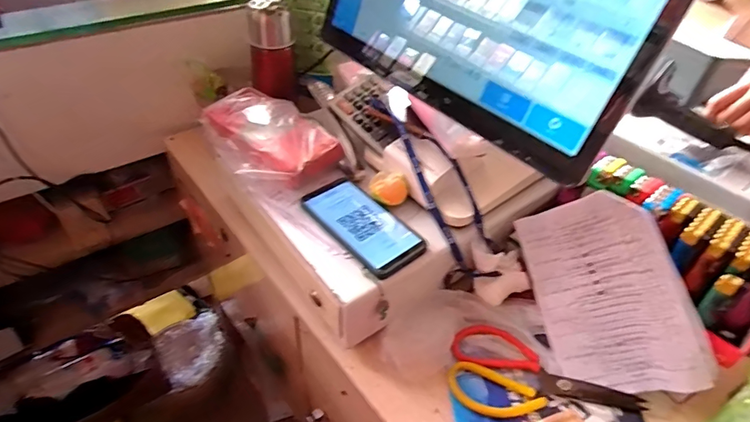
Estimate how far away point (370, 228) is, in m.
0.50
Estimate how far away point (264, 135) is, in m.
0.56
